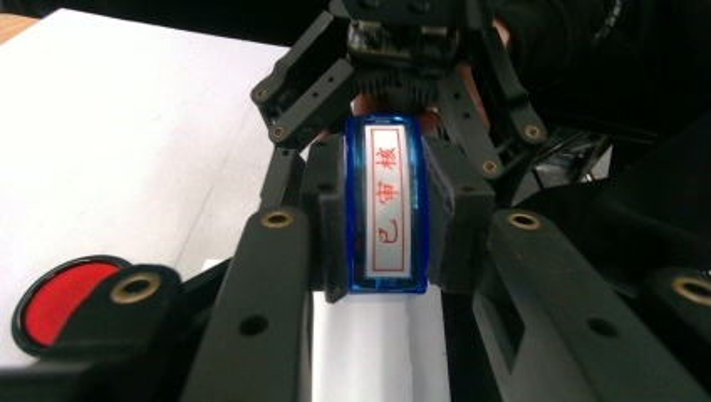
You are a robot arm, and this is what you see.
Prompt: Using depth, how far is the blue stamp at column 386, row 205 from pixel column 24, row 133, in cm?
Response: 40

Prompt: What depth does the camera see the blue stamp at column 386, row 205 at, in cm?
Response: 8

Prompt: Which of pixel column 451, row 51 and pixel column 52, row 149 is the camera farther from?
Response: pixel column 52, row 149

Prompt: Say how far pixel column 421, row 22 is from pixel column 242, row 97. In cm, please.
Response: 31

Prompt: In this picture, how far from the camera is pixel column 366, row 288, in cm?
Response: 9

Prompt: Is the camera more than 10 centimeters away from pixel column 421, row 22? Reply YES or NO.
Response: YES

